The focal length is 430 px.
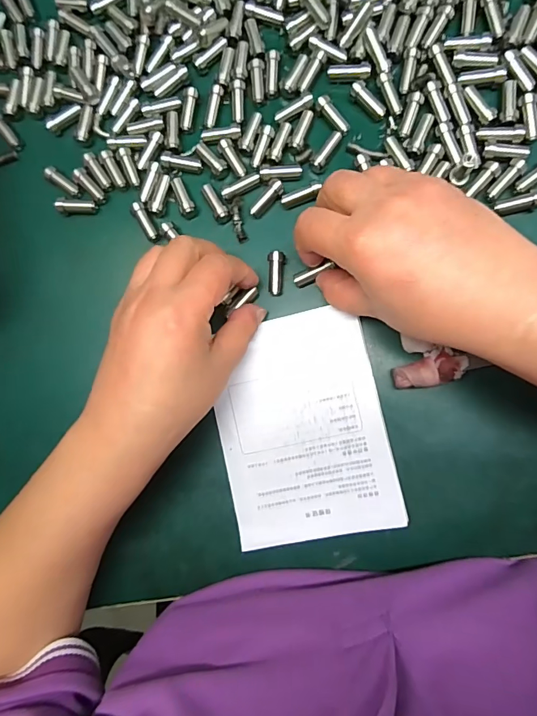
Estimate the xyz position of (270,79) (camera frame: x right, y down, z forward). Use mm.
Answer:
(1, -184, 286)

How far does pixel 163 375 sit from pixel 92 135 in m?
0.200

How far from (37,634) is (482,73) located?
1.374 feet

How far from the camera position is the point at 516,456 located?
0.846ft

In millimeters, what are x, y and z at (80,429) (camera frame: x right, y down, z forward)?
(-99, 37, 228)

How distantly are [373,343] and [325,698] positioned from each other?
186mm

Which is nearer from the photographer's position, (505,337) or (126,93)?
(505,337)

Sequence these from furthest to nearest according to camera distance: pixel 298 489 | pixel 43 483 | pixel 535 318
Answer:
pixel 298 489, pixel 43 483, pixel 535 318

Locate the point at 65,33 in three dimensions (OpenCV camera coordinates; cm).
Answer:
(-14.4, -23.1, 30.8)

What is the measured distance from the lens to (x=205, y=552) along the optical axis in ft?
0.916

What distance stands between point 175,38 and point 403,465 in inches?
12.59

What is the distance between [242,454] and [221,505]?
3.5 centimetres

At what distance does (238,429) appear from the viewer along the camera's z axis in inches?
11.05

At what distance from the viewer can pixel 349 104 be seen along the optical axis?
28.4cm

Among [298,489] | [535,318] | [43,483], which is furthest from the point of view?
[298,489]

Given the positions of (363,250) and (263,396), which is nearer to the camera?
(363,250)

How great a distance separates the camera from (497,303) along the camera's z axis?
0.615 feet

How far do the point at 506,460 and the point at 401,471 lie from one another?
61 mm

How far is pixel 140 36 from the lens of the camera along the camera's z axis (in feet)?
0.980

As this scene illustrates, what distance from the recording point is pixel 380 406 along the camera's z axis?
26.7 cm

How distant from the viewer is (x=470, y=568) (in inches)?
9.75

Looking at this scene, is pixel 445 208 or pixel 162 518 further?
pixel 162 518

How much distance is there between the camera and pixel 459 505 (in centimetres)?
25.9
